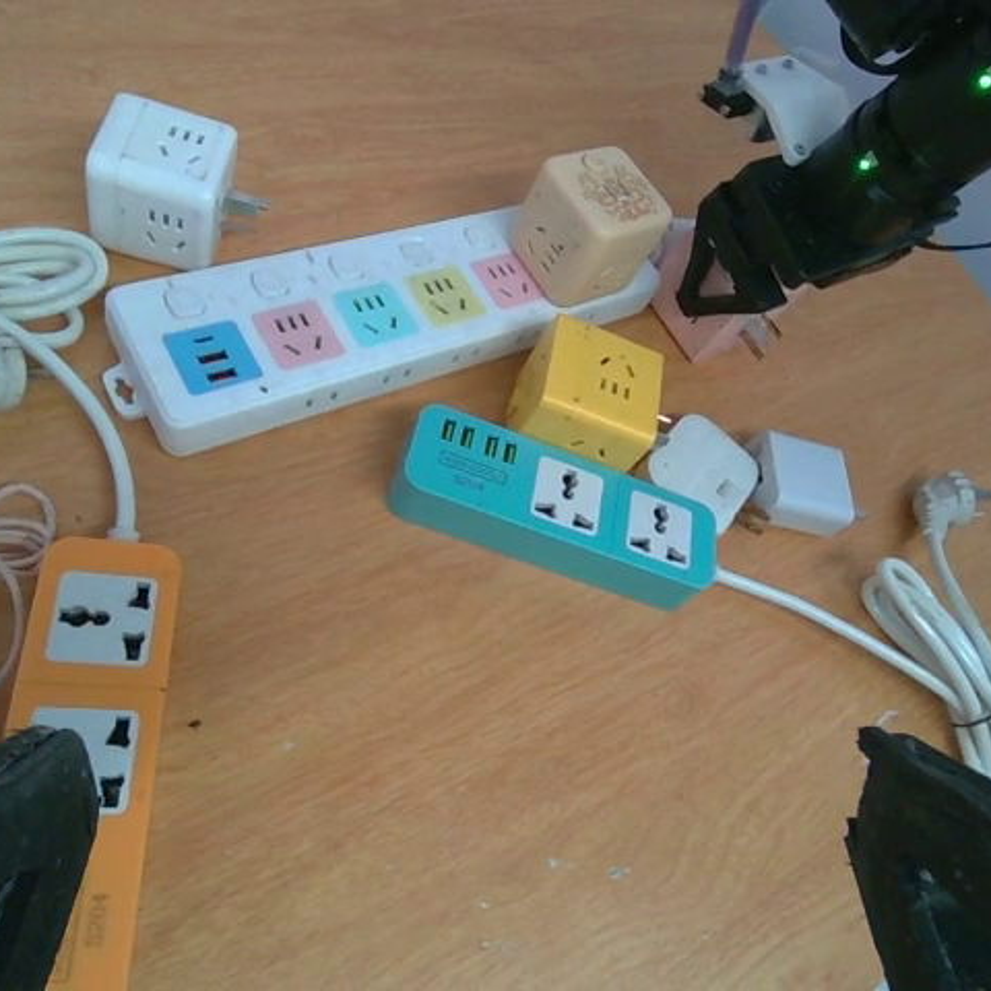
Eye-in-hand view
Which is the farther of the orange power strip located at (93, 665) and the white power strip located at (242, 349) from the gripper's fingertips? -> the white power strip
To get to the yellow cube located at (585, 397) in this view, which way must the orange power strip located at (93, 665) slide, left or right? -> right
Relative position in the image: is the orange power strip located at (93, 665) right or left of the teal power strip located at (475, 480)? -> left
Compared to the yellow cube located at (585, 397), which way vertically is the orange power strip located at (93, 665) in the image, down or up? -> down
